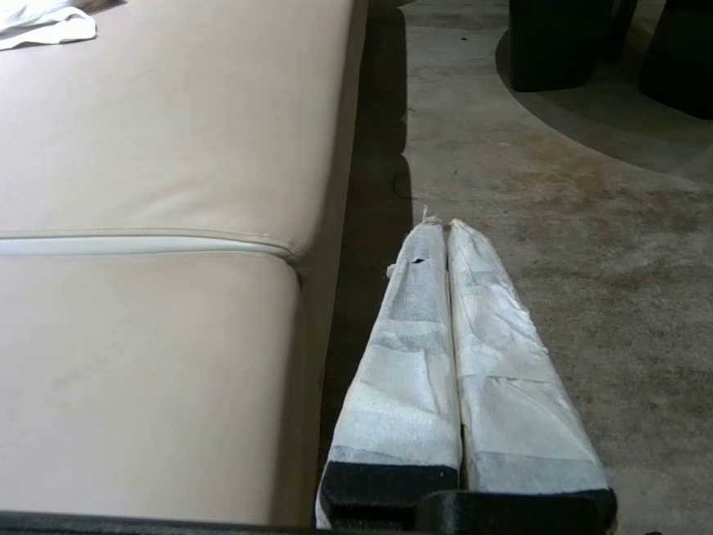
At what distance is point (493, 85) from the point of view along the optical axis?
1487 mm

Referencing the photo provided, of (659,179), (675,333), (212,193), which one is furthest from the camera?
(659,179)

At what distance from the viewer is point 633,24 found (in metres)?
1.71

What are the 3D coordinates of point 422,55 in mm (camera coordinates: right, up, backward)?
(207, 655, -1621)

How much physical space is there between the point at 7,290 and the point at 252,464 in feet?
0.84

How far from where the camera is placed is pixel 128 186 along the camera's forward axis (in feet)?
1.69

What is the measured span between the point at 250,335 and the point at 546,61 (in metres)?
1.29

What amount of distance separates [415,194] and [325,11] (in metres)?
0.47

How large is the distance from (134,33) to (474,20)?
1381 mm

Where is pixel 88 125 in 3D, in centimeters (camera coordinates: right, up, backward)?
(-28.7, 15.3, -58.7)

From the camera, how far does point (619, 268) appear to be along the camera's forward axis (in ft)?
3.26

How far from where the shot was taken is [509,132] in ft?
4.34

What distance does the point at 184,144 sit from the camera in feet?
1.83

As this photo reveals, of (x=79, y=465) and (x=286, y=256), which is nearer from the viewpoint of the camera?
(x=79, y=465)

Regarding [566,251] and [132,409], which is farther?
[566,251]

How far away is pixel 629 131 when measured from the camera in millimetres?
1308

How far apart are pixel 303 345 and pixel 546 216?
0.83 metres

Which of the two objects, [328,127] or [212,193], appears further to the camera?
[328,127]

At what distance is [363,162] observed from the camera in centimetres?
124.8

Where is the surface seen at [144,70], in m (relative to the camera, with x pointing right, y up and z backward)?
(-0.256, 0.239, -0.661)

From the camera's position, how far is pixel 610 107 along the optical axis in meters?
1.39

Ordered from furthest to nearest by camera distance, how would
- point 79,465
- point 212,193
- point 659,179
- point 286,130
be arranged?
point 659,179 → point 286,130 → point 212,193 → point 79,465

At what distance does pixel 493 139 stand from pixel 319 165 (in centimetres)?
87.5
